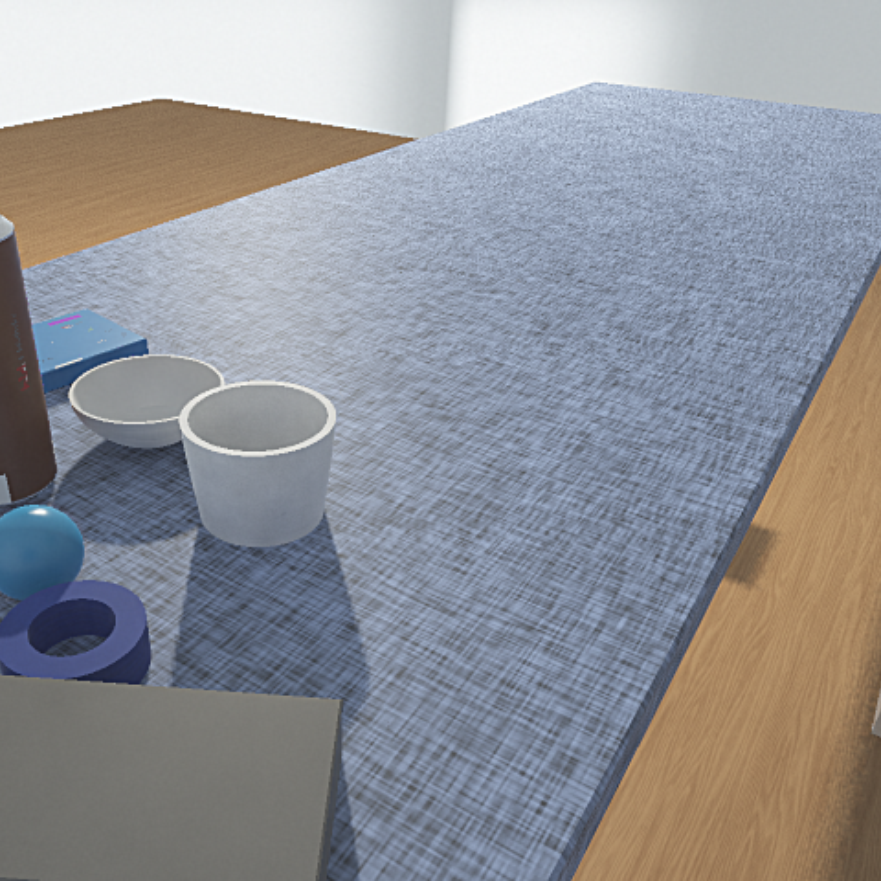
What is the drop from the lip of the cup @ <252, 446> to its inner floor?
approximately 44 millimetres
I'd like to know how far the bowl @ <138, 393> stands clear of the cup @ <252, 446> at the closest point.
approximately 24 millimetres
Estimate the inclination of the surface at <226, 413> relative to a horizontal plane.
approximately 84°
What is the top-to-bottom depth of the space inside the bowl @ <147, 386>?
approximately 24 millimetres
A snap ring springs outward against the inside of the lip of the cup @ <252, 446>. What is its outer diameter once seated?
approximately 64 millimetres
